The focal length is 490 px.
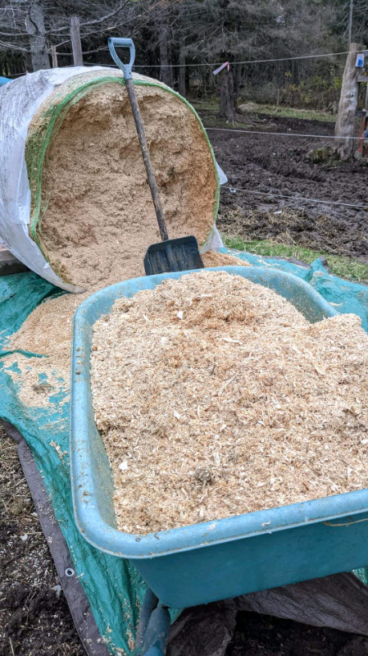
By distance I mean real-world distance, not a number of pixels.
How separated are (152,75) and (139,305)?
53.0 feet

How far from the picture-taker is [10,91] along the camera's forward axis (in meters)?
3.71

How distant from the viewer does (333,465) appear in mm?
1455

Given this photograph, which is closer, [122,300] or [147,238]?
[122,300]

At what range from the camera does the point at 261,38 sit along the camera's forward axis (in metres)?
13.0

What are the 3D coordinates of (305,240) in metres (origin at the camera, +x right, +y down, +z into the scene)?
(1.23, -0.89, 5.01)

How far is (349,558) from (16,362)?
236cm

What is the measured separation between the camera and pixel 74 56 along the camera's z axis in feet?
19.1

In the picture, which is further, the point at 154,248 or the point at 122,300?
the point at 154,248

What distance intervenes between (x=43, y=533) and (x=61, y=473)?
266 millimetres

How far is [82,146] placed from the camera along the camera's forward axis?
12.2 ft

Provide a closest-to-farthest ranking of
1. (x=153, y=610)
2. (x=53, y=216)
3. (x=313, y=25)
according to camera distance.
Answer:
(x=153, y=610) → (x=53, y=216) → (x=313, y=25)

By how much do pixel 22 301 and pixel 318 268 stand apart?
91.4 inches

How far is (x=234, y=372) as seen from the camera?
5.78 ft

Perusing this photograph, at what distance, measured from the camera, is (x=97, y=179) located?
3838 mm

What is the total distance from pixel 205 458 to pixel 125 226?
2.81 meters

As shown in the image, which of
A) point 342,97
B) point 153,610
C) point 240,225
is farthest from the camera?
point 342,97

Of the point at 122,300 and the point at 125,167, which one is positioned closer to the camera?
the point at 122,300

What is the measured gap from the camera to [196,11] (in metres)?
12.7

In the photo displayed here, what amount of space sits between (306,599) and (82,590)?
81 cm

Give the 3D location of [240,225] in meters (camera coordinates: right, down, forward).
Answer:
(0.62, -1.13, 5.45)

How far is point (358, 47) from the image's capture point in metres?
8.01

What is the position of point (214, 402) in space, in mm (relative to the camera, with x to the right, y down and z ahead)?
(103, 253, 1682)
